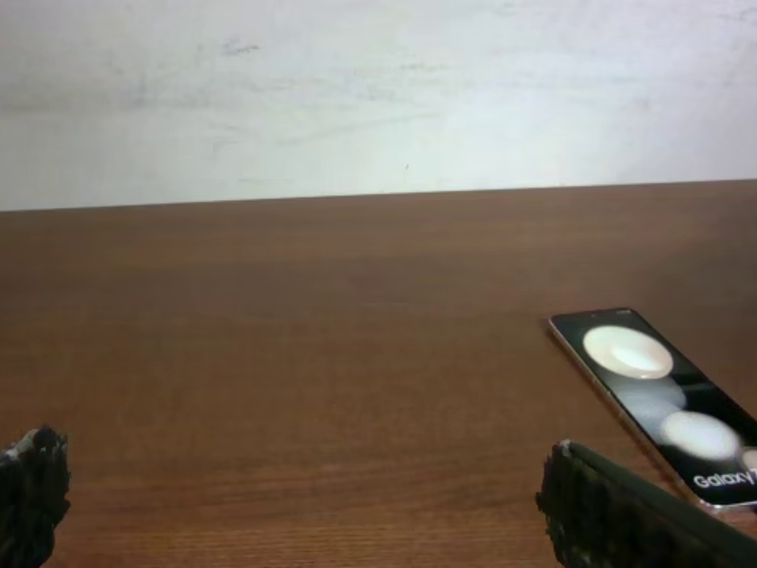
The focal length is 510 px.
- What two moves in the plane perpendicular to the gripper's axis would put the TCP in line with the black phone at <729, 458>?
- right 233 millimeters, then down 140 millimeters
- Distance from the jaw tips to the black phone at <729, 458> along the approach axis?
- around 143 millimeters
